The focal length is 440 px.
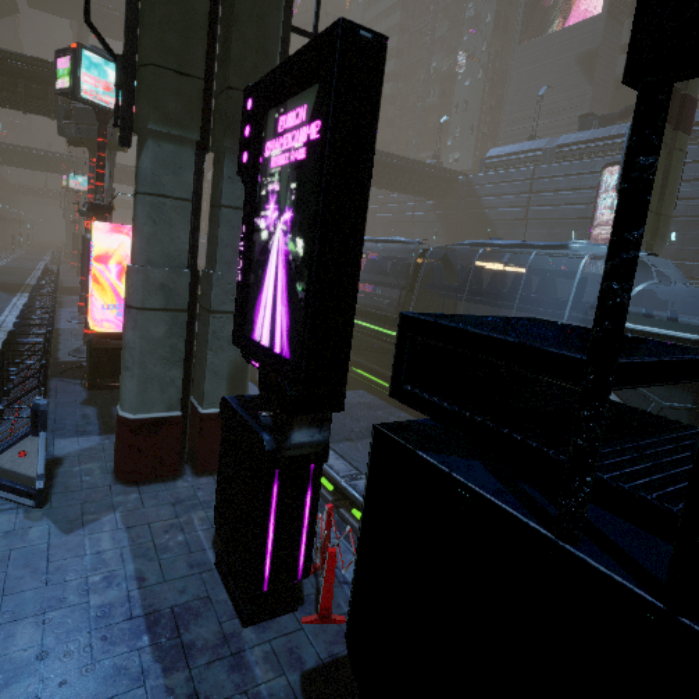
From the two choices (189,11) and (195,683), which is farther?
(189,11)

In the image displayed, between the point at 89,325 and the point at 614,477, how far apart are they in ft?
52.0

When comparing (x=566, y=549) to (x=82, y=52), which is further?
(x=82, y=52)

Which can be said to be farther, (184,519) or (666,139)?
(666,139)

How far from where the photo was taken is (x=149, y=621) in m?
4.92

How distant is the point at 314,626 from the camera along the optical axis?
526cm

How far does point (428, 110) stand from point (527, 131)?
63.8 feet

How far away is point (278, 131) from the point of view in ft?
15.3

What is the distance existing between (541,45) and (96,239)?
154 feet

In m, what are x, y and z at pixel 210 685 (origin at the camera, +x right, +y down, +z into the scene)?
(-1.34, 3.15, 4.37)

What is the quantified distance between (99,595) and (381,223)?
44.1 m

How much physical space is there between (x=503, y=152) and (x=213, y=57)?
32.2m

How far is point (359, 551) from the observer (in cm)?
205

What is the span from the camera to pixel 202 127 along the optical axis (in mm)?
6948

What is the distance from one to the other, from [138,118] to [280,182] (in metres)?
3.29

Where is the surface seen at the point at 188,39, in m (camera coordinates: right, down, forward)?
(-2.42, -4.64, 6.11)

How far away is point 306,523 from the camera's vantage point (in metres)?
4.97

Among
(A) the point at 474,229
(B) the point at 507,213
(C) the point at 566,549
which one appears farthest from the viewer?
(A) the point at 474,229

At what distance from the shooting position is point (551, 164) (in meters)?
30.7

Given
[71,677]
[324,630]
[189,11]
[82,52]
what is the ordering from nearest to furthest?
[71,677] < [324,630] < [189,11] < [82,52]

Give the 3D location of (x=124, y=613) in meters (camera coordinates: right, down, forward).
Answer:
(-2.51, 2.89, 4.96)

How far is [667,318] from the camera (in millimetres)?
11283

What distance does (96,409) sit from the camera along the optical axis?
10156mm
